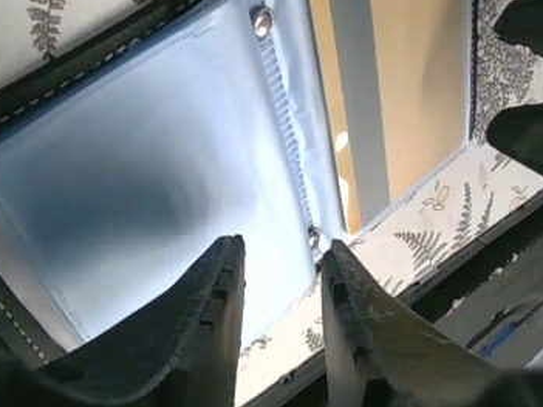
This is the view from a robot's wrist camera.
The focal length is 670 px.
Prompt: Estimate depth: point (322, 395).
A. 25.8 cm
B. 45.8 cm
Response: A. 25.8 cm

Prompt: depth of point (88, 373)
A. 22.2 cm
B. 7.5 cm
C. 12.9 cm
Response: B. 7.5 cm

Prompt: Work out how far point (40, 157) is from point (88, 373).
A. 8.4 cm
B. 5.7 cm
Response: B. 5.7 cm

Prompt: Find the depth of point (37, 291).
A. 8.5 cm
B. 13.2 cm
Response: B. 13.2 cm

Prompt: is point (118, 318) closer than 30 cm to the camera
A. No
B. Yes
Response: B. Yes

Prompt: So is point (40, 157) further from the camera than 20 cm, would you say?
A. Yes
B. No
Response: B. No

